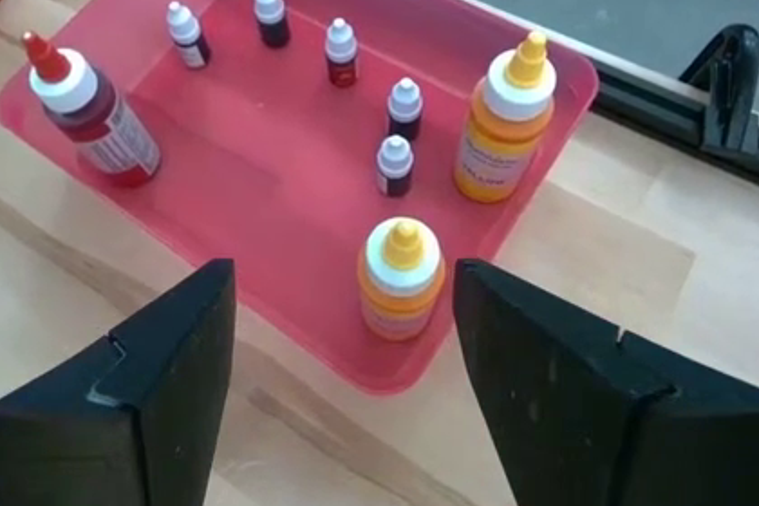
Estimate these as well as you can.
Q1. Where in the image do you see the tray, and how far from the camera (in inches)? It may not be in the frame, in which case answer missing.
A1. (250, 165), 14in

